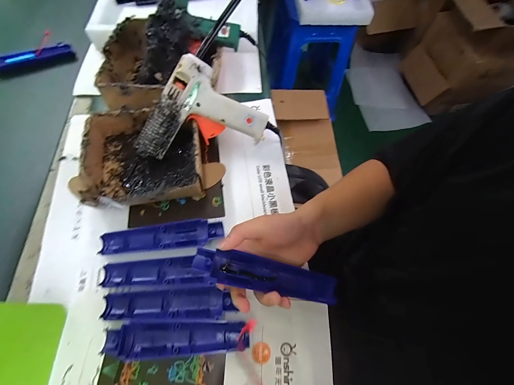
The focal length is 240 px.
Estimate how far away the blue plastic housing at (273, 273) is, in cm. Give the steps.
Opposite edges: (193, 259), (335, 288)
True span ≈ 17.2 cm
Apparent span = sqrt((335 - 193)^2 + (288 - 259)^2) = 145 px
Depth = focal length * true span / apparent span = 240 * 17.2 / 145 = 28.5 cm
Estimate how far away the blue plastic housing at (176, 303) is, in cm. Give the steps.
Opposite edges: (105, 304), (232, 302)
True span ≈ 16.1 cm
Apparent span = sqrt((232 - 105)^2 + (304 - 302)^2) = 127 px
Depth = focal length * true span / apparent span = 240 * 16.1 / 127 = 30.4 cm
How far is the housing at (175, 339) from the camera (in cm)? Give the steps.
Opposite edges: (104, 343), (249, 341)
True span ≈ 17.5 cm
Apparent span = sqrt((249 - 104)^2 + (343 - 341)^2) = 145 px
Depth = focal length * true span / apparent span = 240 * 17.5 / 145 = 29.0 cm
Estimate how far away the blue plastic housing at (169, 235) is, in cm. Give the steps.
Opposite edges: (101, 242), (224, 230)
True span ≈ 17.6 cm
Apparent span = sqrt((224 - 101)^2 + (242 - 230)^2) = 124 px
Depth = focal length * true span / apparent span = 240 * 17.6 / 124 = 34.1 cm
